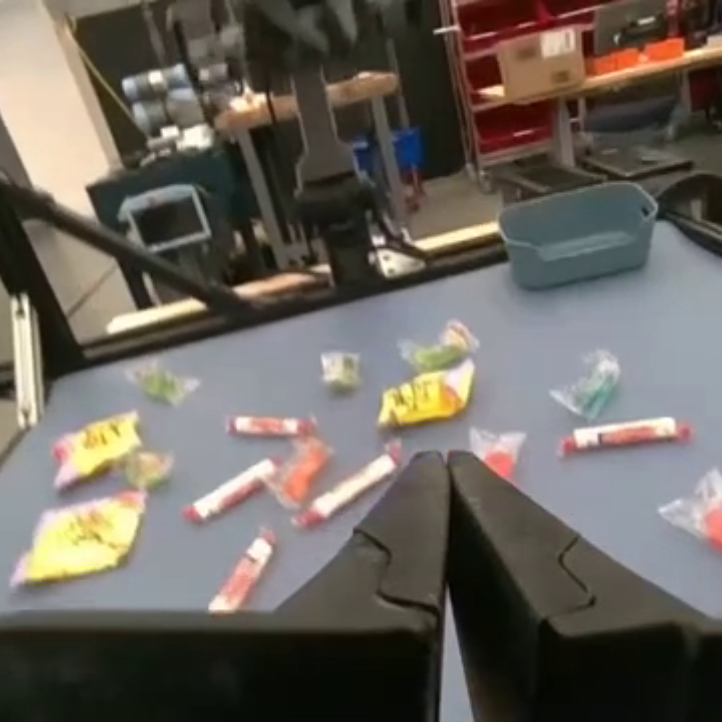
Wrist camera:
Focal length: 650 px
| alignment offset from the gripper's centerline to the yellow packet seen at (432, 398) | 21 mm to the right and 141 mm down. |
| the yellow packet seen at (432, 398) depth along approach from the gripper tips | 355 mm. |
